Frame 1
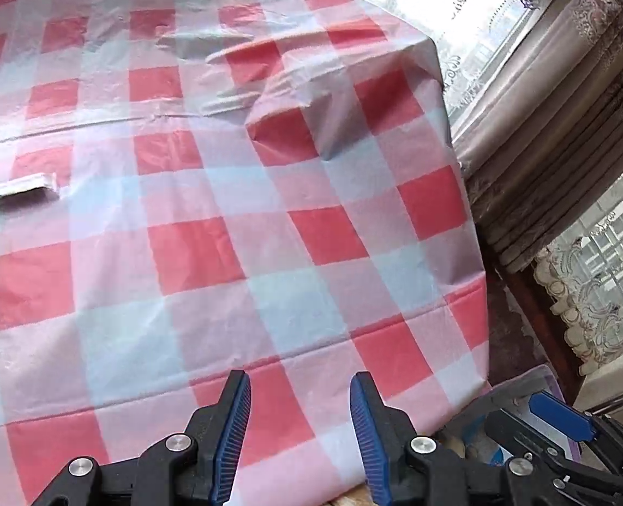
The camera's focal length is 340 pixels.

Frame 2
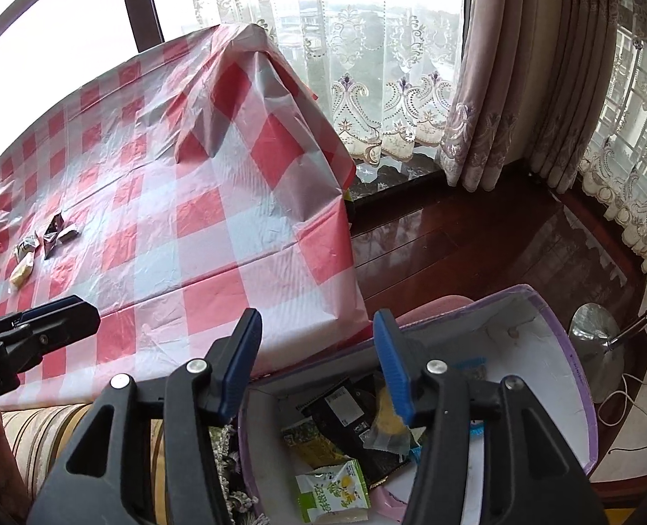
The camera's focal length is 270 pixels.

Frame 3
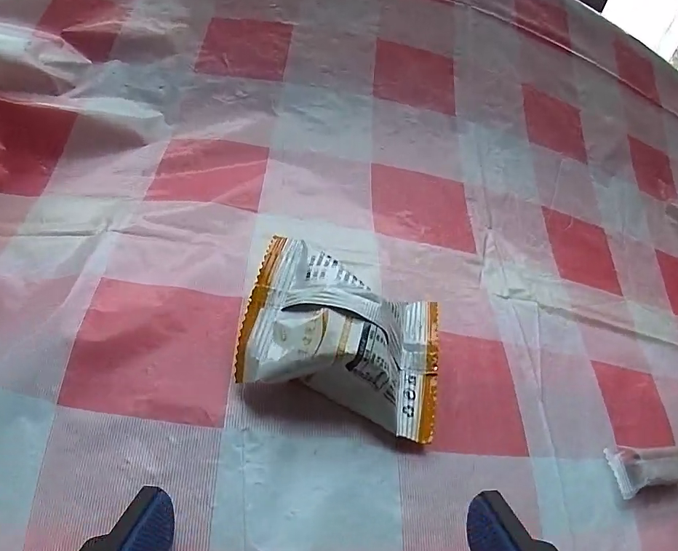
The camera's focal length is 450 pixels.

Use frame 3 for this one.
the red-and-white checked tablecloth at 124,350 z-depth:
14 centimeters
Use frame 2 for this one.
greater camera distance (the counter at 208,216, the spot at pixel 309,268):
the counter at 208,216
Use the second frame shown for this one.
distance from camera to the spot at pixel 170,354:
19 centimeters
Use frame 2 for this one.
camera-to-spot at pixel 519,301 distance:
24 centimeters
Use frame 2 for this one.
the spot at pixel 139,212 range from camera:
28 centimeters
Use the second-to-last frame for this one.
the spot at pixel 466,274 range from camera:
95 centimeters
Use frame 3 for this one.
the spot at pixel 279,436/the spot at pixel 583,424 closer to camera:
the spot at pixel 279,436
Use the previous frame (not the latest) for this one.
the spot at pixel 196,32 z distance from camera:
38 centimeters
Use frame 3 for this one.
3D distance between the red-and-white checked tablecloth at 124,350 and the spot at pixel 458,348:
13 centimeters
